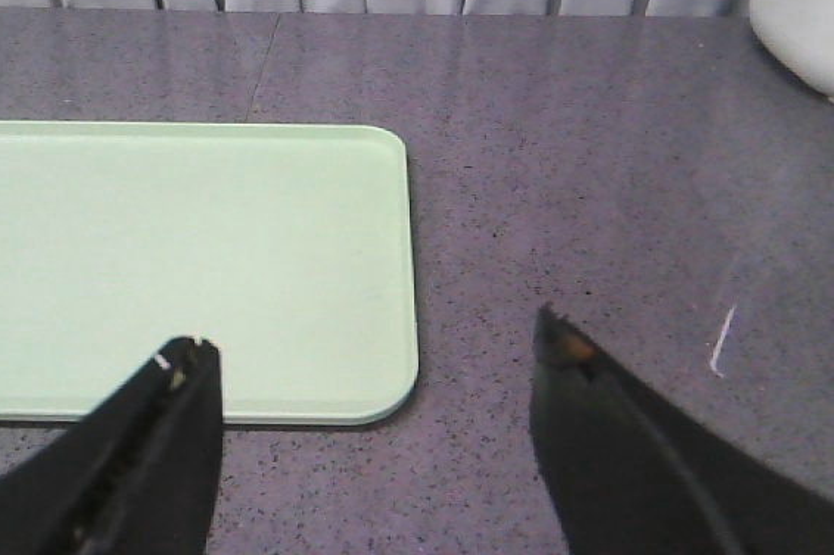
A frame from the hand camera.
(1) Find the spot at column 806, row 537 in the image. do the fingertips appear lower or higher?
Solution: higher
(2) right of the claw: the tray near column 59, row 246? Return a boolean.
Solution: false
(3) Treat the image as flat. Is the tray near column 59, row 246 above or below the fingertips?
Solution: above
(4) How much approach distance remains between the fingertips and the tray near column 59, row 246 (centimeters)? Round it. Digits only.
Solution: 32
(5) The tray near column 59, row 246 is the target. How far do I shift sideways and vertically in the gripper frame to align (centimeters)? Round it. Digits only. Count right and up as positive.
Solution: (-19, -13)
